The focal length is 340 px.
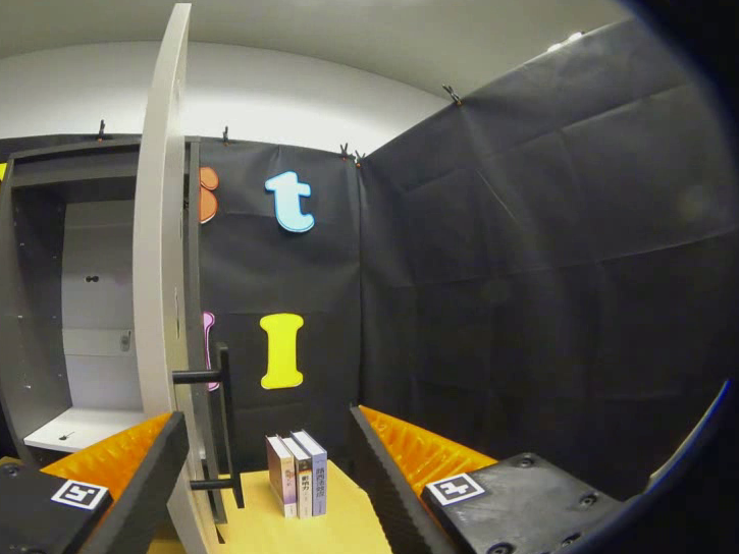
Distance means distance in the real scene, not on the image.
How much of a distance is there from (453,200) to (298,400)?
2.850 ft

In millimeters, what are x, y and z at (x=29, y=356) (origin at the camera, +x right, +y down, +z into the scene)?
(-561, 175, 314)

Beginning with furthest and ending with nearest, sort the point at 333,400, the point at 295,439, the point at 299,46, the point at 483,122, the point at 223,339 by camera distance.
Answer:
the point at 299,46 > the point at 333,400 > the point at 223,339 > the point at 483,122 > the point at 295,439

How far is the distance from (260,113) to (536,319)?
4.731 feet

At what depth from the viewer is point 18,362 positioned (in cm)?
28.0

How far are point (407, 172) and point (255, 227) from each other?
55.0 cm

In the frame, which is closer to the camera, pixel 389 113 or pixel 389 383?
pixel 389 383

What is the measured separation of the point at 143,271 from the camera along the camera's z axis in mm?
119

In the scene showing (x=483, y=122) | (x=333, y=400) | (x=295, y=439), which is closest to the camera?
(x=295, y=439)

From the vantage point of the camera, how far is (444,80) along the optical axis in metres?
2.045

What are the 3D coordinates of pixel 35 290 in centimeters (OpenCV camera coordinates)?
(-59.2, 3.8, 35.8)

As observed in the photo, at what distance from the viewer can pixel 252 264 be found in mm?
1006

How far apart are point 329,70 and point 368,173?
1.123 metres

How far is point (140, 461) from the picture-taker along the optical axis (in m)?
0.075

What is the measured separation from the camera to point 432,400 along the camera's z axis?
87.8 cm

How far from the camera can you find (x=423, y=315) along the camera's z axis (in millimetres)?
953

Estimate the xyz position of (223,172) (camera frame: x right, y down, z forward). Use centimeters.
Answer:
(-48.8, -41.9, 99.8)

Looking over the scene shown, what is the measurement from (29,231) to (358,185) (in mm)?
1174

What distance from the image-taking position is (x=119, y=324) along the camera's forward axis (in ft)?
1.780

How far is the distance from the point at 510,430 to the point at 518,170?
66.5cm

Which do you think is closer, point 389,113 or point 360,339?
point 360,339

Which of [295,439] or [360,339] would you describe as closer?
[295,439]

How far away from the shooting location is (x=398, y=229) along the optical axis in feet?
3.493
